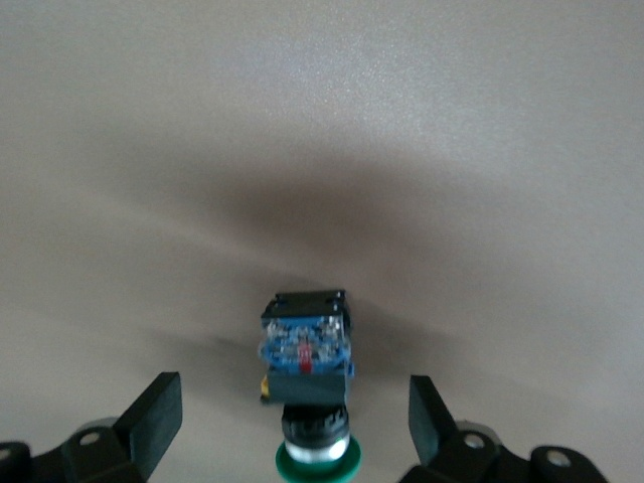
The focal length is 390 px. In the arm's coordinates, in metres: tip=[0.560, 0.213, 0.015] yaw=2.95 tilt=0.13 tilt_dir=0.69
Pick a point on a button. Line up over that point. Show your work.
Button: pixel (305, 353)
Spot straight below the gripper: (298, 384)
Offset right in the image ≈ 0.004 m
Offset up in the image ≈ 0.019 m
Image right, in the arm's axes = (cos(yaw), sin(yaw)) = (cos(2.95), sin(2.95)) = (-0.982, 0.190)
Image up, in the arm's axes = (-sin(yaw), cos(yaw)) = (-0.190, -0.982)
Move = offset right × image right + offset up × image up = 0.004 × (-0.982, 0.190) + 0.019 × (-0.190, -0.982) = (-0.008, -0.018) m
Goal = tip + move = (0.560, 0.213) + (-0.008, -0.018) = (0.552, 0.195) m
Distance to move = √((-0.008)² + (-0.018)²) = 0.01970 m
Lined up to begin with (within 0.02 m)? 0.01970 < 0.02, so yes
